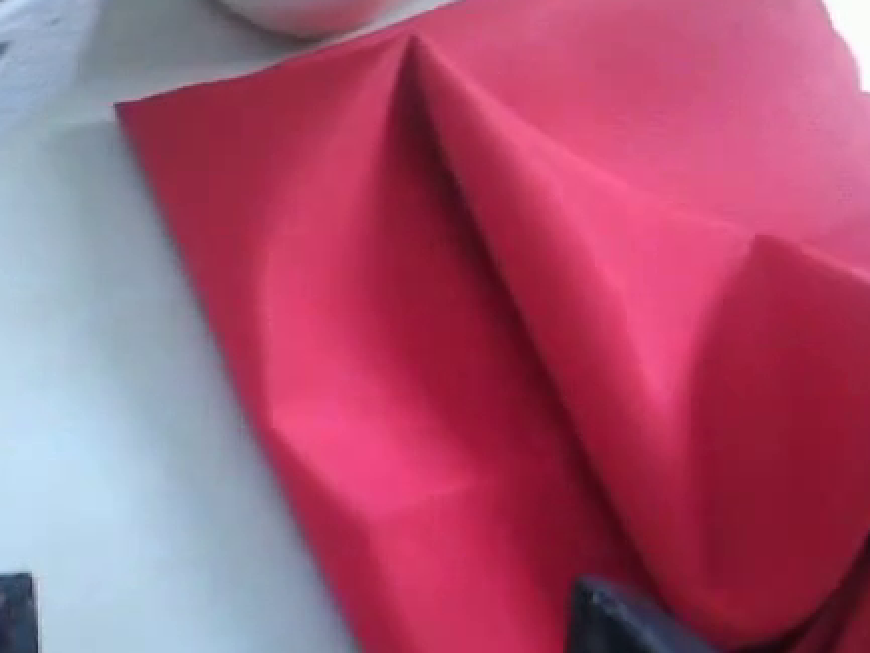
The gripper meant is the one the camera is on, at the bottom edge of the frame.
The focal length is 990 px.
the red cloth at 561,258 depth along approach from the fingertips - 220 mm
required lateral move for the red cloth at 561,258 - right
